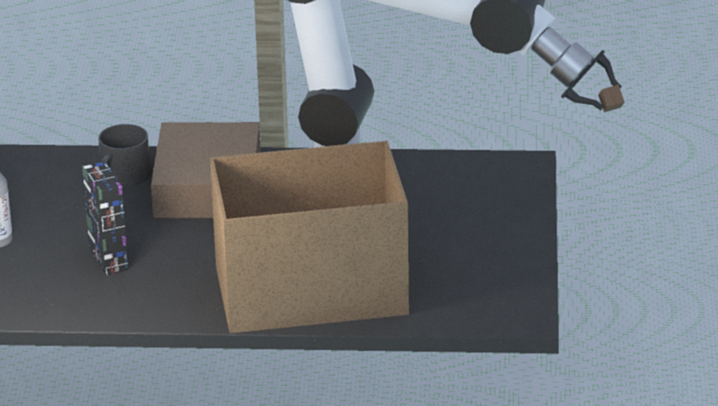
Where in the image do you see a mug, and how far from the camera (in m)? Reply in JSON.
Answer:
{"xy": [126, 153], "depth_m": 4.858}

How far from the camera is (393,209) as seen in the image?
174.20 inches

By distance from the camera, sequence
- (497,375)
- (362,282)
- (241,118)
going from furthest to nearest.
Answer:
(241,118) > (497,375) > (362,282)

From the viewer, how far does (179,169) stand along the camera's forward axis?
4811 millimetres

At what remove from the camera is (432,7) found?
461.9cm

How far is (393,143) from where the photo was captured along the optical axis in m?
6.368

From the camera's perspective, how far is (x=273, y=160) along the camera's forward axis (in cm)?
457.0

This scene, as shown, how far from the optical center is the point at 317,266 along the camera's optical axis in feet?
14.633

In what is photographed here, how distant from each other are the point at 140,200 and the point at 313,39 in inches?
17.93

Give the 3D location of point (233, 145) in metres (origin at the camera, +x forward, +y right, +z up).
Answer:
(4.876, -0.225, 0.102)

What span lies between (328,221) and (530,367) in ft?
4.230

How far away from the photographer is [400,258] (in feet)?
14.690

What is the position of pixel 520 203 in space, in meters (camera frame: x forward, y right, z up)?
(4.826, 0.285, -0.001)

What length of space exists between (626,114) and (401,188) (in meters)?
2.086

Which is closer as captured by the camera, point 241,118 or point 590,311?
point 590,311

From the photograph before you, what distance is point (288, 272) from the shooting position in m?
4.458

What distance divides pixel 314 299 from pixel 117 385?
3.876 ft

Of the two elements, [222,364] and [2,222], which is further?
[222,364]
